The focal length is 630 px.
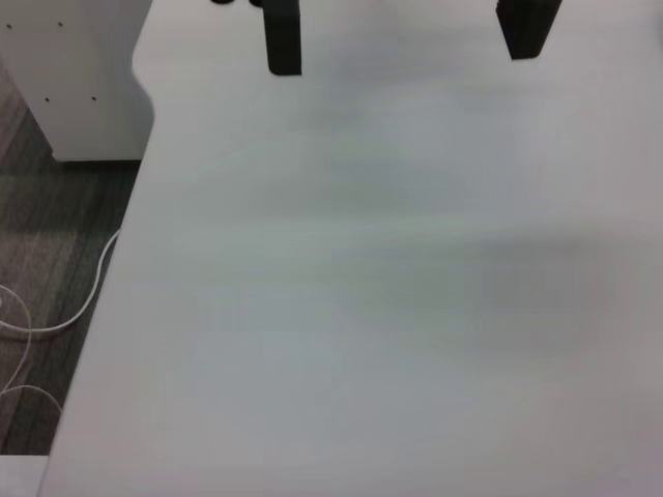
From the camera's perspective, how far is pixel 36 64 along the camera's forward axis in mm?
1129

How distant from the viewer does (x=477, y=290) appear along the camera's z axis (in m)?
0.251

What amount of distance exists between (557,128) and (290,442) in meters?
0.198

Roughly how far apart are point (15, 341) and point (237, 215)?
1106 mm

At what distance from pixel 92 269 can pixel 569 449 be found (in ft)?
4.100

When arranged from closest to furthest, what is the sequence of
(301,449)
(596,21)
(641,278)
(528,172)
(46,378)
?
(301,449)
(641,278)
(528,172)
(596,21)
(46,378)

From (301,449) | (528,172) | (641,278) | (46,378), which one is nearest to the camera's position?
(301,449)

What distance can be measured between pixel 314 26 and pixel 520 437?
0.268 m

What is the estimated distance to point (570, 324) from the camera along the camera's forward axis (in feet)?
0.781

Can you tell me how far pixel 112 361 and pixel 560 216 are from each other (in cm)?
19.3

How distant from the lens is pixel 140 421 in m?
0.224

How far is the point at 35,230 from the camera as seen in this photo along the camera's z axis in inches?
54.68

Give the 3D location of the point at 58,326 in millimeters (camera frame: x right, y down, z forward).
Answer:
(-537, 148, 1216)

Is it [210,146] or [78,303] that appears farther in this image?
[78,303]

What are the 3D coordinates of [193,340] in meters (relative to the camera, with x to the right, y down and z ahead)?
(-0.056, 0.035, 0.244)

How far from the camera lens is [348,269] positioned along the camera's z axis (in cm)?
26.1

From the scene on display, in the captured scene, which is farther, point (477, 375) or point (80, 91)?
point (80, 91)

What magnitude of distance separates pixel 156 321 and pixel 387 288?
0.093m

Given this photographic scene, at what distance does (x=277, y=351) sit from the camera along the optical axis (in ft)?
0.782

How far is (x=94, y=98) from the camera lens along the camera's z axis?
3.955ft

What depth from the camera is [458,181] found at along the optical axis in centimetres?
28.9

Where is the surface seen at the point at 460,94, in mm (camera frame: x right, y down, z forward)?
(64, -81, 329)
